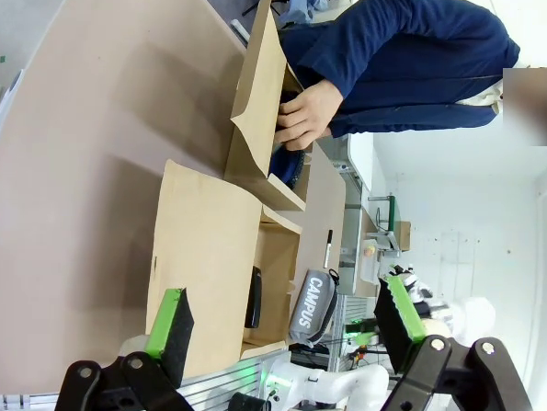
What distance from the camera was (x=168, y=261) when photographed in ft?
1.102

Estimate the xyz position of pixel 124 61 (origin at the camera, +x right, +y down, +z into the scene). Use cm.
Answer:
(-18.4, -18.0, 36.0)

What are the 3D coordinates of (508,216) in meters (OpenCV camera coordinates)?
(2.596, 0.119, 3.040)

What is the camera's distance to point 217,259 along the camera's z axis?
409 mm

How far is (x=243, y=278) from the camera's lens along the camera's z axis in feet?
1.519

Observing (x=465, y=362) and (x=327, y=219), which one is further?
(x=327, y=219)

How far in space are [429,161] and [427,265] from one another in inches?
44.00

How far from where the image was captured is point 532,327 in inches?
101.01

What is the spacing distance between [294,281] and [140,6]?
72.1cm

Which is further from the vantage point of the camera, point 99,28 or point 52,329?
point 99,28

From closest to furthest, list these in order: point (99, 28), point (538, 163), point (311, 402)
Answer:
point (99, 28) → point (311, 402) → point (538, 163)

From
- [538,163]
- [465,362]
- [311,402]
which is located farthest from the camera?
[538,163]

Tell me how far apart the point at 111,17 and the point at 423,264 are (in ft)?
11.833

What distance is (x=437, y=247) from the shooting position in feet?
10.842

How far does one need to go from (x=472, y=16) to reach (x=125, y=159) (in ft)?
2.458

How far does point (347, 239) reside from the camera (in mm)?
2194

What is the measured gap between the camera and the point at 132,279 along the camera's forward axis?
39.0 cm

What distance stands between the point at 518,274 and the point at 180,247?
12.198ft

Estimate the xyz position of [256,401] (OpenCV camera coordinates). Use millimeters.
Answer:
(-45, 554, 833)

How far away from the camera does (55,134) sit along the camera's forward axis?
0.288 meters

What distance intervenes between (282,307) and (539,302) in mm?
3522

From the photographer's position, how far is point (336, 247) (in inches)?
47.33

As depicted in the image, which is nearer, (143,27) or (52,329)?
(52,329)
